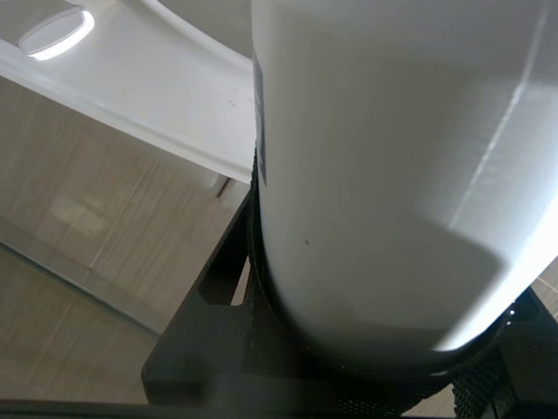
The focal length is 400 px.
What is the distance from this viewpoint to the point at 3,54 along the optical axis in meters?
0.24

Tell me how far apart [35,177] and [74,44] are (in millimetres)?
399

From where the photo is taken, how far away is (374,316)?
0.06 m

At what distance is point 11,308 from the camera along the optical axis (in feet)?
2.00

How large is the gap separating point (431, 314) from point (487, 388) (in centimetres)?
3.0

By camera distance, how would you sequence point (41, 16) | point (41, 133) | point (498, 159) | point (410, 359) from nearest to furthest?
point (498, 159)
point (410, 359)
point (41, 16)
point (41, 133)

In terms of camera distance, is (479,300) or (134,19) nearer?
(479,300)

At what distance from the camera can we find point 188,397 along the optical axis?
0.07 metres

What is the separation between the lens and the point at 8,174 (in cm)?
56.7

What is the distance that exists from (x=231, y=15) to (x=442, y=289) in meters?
0.23

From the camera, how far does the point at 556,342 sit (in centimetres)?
7.3

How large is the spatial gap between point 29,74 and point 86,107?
34 millimetres

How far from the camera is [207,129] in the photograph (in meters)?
0.24

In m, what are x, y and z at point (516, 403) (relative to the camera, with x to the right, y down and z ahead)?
(0.041, 0.033, 0.064)

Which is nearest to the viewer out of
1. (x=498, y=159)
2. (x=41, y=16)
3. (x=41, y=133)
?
(x=498, y=159)

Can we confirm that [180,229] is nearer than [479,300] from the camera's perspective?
No

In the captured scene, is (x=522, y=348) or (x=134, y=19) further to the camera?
(x=134, y=19)

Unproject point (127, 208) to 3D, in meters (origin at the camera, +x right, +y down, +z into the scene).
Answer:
(-0.208, -0.002, 0.570)

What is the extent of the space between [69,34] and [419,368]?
0.811 feet

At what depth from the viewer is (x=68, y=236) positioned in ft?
1.92

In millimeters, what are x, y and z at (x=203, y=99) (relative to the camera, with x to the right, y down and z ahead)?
(-44, -65, 238)

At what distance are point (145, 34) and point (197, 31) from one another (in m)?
0.03

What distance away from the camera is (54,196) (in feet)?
1.87
